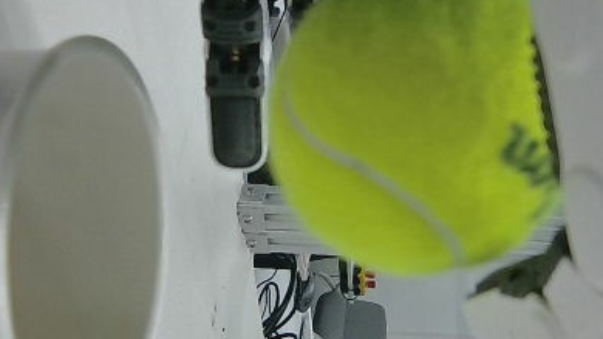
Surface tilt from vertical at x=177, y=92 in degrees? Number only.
90

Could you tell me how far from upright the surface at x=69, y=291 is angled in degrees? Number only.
9

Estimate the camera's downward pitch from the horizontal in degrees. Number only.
9

